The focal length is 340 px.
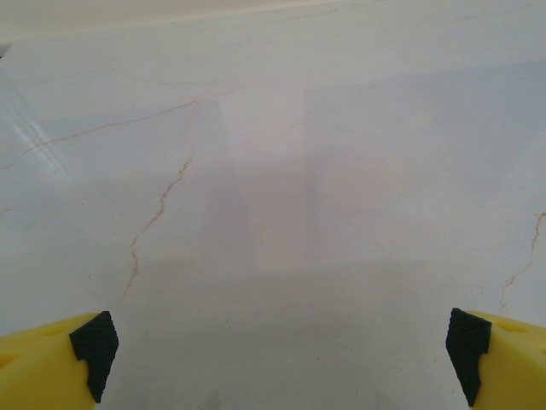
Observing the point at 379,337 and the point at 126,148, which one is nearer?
the point at 379,337

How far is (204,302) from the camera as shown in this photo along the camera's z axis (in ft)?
0.54

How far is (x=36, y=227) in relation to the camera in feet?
0.66

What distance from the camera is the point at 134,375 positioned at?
14.6 centimetres

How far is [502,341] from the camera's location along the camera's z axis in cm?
7.2

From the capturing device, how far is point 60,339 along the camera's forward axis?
7.4cm

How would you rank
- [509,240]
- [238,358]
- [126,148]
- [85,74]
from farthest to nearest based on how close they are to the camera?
[85,74] → [126,148] → [509,240] → [238,358]

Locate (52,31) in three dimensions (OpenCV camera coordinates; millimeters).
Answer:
(-256, -200, 384)

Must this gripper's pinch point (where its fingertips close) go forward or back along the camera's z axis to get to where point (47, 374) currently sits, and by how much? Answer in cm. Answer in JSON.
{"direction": "back", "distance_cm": 2.5}

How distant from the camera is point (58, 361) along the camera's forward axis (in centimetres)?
7.2

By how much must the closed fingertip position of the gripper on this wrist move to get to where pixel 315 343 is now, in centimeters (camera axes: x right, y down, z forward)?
(1.7, 2.7, 5.5)

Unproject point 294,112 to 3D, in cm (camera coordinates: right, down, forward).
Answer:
(1.6, -6.9, 25.0)

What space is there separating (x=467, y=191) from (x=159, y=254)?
0.585ft

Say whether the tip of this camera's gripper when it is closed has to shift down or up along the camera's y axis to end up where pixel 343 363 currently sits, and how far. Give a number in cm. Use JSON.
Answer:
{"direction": "down", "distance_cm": 3.3}

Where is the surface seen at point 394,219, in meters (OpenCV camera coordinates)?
(0.067, 0.008, 0.185)

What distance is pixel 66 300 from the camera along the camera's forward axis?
0.561 feet

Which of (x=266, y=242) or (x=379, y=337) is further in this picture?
(x=266, y=242)

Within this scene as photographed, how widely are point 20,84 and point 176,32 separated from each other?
15.6cm

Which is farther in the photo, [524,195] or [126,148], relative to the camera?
[126,148]

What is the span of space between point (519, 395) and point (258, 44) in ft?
1.05

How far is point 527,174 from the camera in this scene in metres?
0.20

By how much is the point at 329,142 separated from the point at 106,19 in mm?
321

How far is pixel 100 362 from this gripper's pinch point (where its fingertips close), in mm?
48

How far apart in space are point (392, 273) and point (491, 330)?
90mm

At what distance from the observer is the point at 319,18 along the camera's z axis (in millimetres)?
344

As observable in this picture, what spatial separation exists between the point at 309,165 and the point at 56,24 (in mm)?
365

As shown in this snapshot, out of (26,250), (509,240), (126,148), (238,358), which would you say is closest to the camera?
(238,358)
